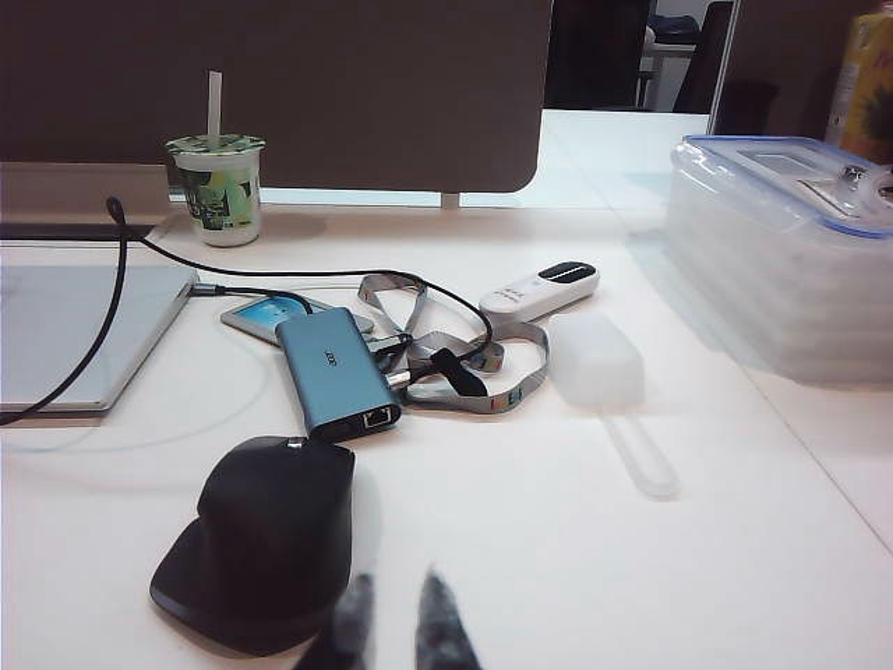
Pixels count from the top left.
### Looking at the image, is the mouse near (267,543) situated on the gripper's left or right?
Left

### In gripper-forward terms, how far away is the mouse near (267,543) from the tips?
Around 0.110 metres

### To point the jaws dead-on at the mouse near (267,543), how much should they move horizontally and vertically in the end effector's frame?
Left: 0.069 metres, down: 0.124 metres

